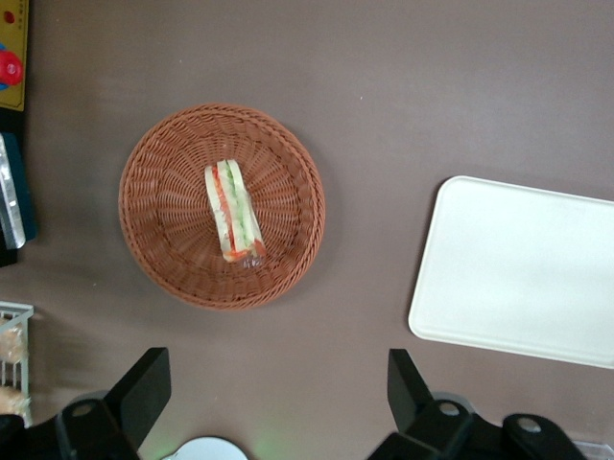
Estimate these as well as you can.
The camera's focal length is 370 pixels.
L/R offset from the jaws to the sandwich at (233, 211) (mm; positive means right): -86
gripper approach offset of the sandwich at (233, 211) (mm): 334
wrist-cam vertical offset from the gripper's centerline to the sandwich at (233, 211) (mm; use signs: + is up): +29
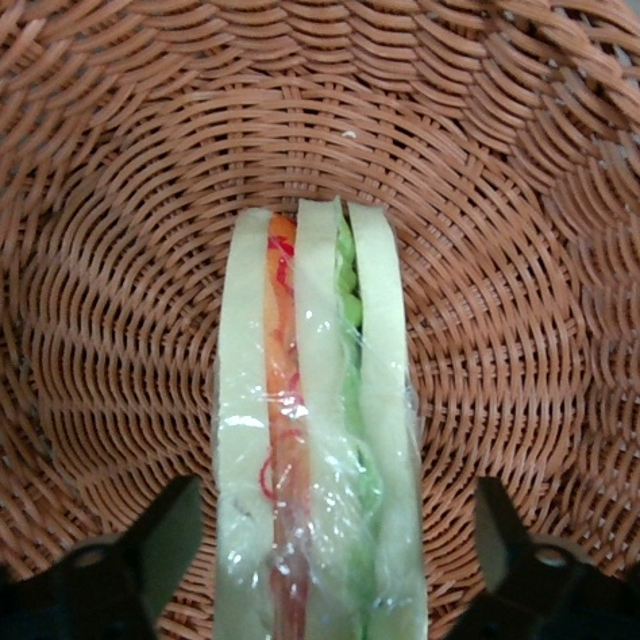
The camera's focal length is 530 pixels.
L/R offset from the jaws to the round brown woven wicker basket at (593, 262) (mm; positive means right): +82
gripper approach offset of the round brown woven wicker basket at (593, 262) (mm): 19
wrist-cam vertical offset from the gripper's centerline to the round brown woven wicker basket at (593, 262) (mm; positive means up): +70
